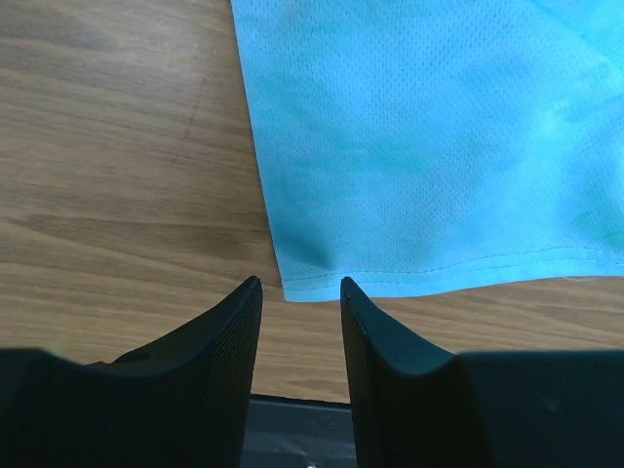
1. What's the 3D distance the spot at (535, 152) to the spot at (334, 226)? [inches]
Close to 3.0 in.
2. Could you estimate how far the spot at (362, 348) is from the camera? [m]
Its depth is about 0.084 m.
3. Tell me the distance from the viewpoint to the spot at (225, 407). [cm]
It's about 9.2 cm away.
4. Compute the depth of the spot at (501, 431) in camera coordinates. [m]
Approximately 0.030 m.
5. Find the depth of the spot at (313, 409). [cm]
Estimated at 24.3 cm.
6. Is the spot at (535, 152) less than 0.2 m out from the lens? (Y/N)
Y
